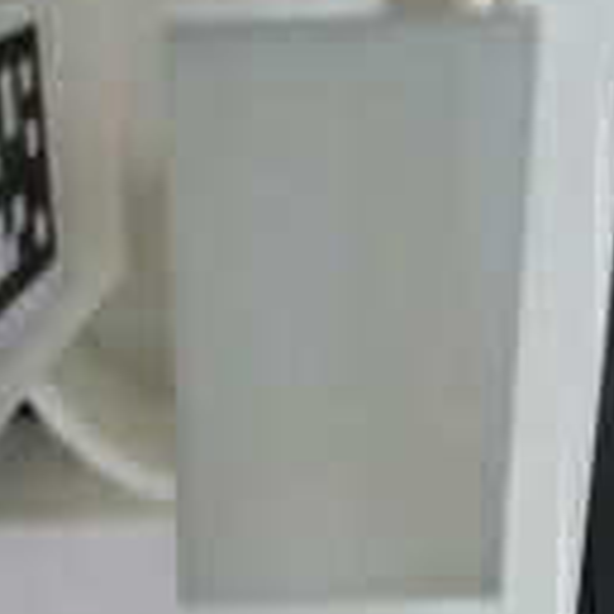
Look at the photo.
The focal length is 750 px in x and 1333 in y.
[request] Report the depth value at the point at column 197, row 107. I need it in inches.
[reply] 2.8
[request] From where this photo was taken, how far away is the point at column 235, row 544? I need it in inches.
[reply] 3.1
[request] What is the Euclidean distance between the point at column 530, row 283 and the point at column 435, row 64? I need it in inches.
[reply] 3.0
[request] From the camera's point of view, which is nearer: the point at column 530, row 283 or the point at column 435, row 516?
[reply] point at column 435, row 516
